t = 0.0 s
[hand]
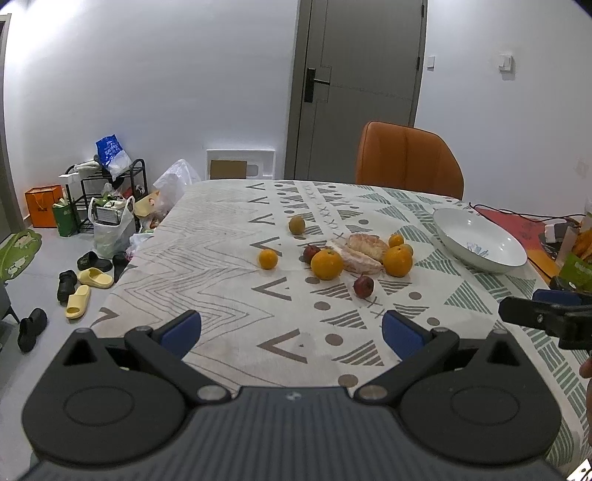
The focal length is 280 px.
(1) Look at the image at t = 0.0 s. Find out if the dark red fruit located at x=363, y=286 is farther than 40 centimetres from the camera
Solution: no
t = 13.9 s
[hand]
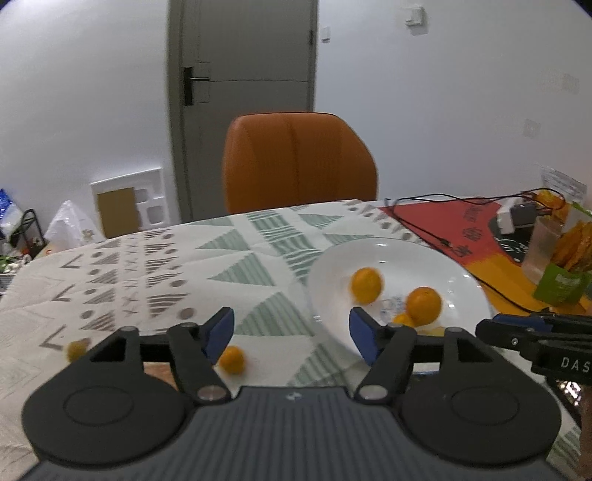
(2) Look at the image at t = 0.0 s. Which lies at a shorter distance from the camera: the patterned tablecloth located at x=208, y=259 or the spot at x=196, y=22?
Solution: patterned tablecloth located at x=208, y=259
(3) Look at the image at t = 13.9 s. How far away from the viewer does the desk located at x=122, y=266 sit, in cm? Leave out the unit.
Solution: 33.5
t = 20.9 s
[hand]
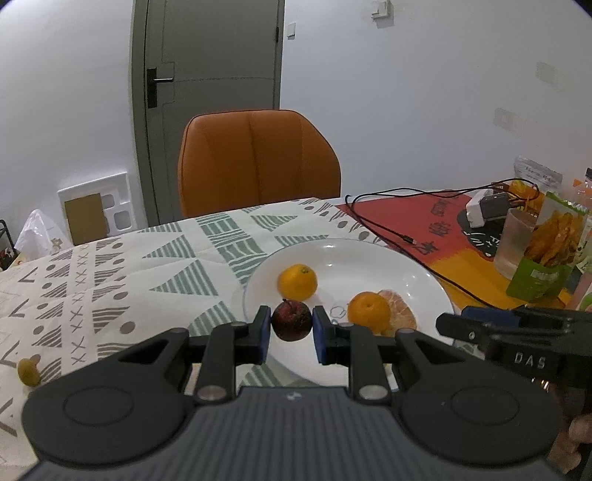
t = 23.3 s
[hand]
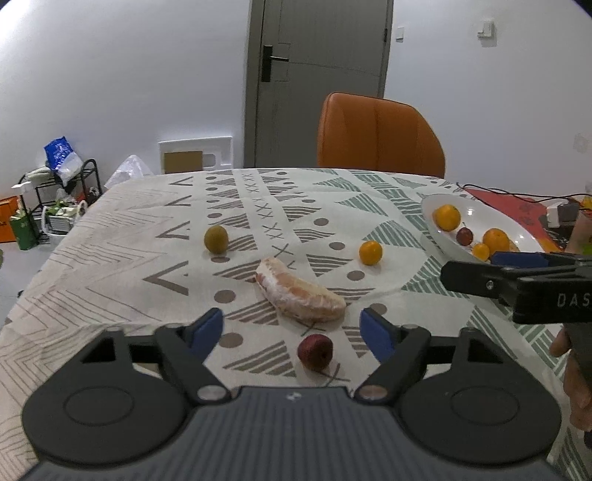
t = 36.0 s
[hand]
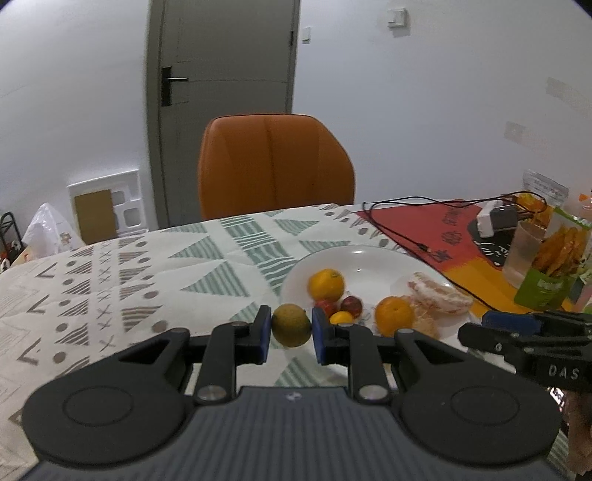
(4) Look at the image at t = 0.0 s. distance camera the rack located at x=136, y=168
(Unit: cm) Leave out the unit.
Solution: 160.3
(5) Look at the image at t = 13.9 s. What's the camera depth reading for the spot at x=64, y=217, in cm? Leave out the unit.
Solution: 110.3
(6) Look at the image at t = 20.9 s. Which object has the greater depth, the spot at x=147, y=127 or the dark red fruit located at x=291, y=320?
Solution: spot at x=147, y=127
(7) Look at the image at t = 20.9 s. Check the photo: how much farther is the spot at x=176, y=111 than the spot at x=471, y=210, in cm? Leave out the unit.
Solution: 82.0
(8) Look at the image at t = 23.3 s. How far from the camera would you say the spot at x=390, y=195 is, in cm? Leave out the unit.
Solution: 42.1
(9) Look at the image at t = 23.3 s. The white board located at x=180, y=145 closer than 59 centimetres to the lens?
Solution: no
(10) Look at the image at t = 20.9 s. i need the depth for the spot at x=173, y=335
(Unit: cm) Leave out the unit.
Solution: 8.7
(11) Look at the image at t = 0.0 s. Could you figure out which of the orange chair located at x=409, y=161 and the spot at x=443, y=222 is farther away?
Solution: orange chair located at x=409, y=161
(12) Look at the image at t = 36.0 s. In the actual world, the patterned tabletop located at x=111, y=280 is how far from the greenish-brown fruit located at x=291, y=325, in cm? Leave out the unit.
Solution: 29.4
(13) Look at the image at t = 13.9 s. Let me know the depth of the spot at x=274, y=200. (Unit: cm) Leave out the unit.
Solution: 72.1
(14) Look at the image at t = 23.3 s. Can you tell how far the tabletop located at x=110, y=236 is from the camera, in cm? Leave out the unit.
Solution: 28.3
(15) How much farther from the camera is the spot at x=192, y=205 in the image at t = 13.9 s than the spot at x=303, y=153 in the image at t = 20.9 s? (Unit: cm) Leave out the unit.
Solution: 83.8
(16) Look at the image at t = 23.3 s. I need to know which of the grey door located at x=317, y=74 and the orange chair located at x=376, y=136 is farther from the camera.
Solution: grey door
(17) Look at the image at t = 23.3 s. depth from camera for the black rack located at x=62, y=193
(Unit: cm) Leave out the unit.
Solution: 124.7
